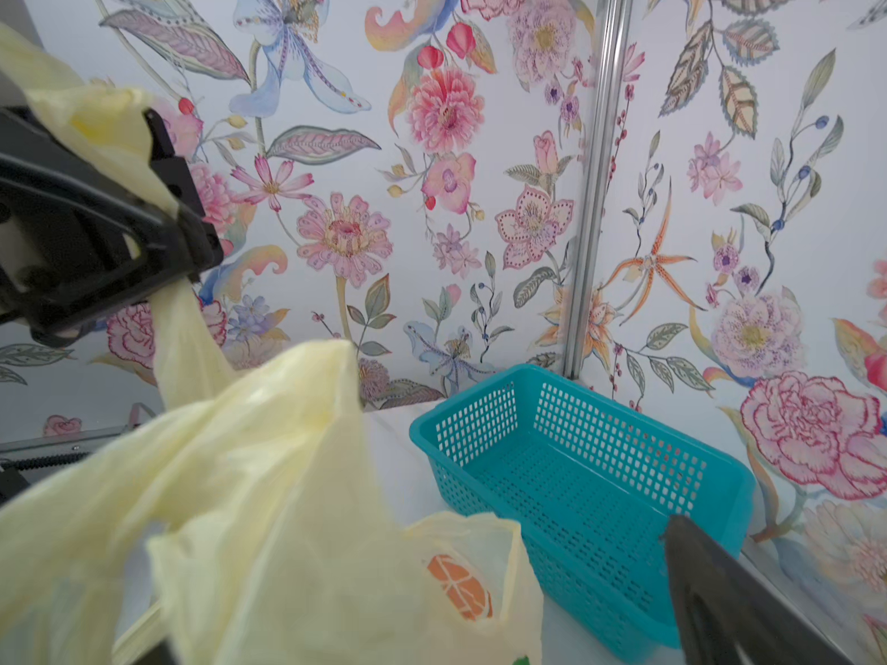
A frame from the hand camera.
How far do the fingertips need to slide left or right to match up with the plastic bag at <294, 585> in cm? 3.5 cm left
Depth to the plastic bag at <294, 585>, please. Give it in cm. 6.7 cm
